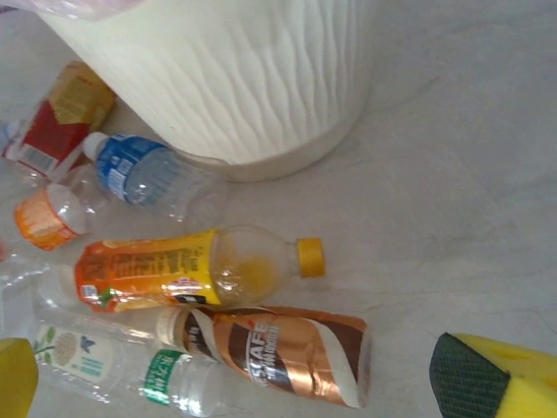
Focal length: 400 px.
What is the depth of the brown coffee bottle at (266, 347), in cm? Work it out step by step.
True span ≈ 5.2 cm
Endpoints: (261, 383), (274, 306)
Span in pixels = sqrt((274 - 261)^2 + (383 - 306)^2) = 78 px
Distance from the camera = focal length * true span / span in pixels = 400 * 5.2 / 78 = 26.7 cm
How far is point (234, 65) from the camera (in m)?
0.229
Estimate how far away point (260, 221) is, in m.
0.367
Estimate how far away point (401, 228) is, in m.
0.325
